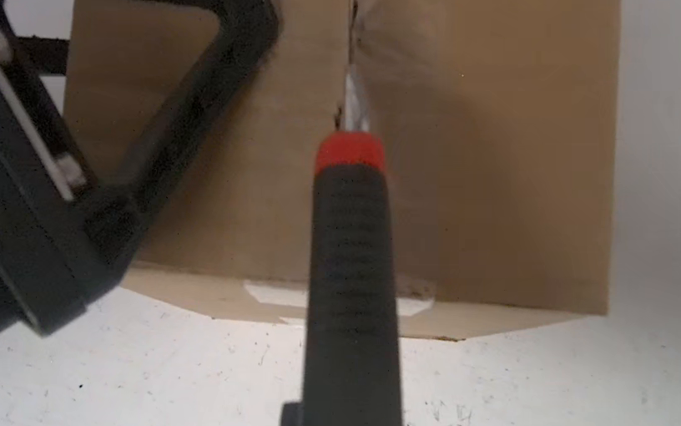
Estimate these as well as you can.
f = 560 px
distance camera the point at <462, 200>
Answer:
~13.5 centimeters
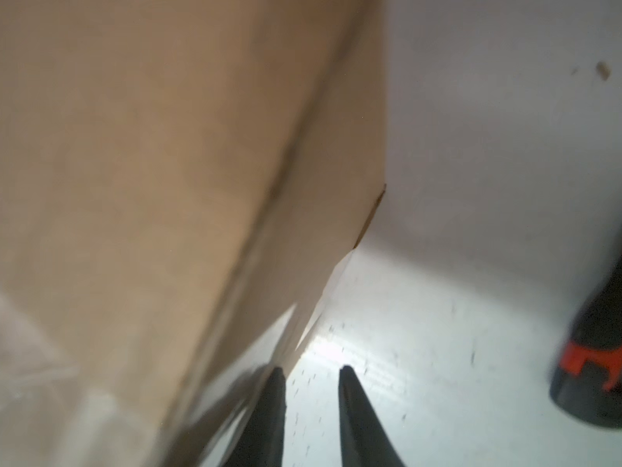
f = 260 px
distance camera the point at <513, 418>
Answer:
~15.8 centimeters
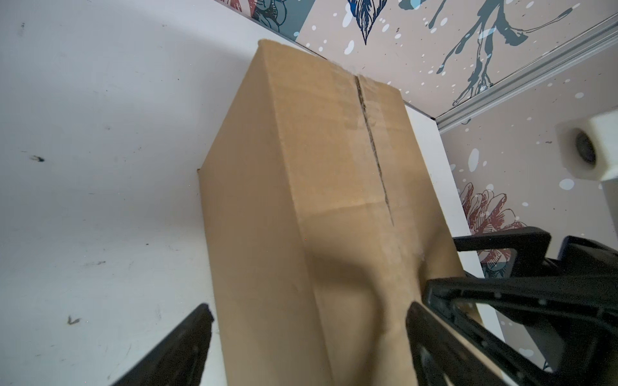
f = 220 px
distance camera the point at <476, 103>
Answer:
~65.2 centimeters
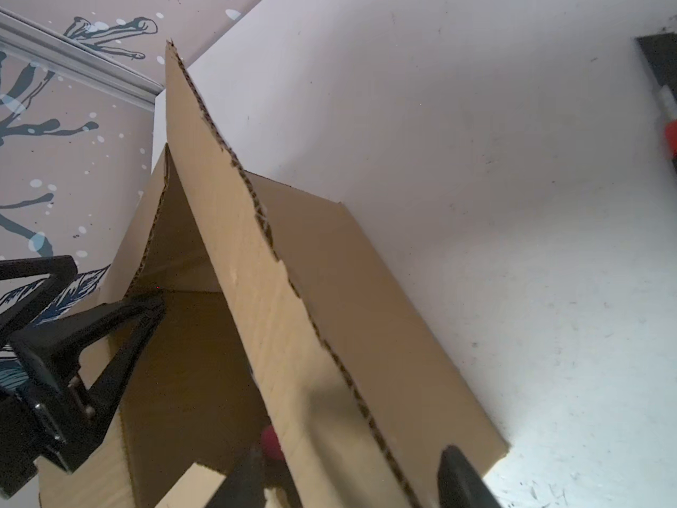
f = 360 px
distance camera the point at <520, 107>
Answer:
~24.4 centimeters
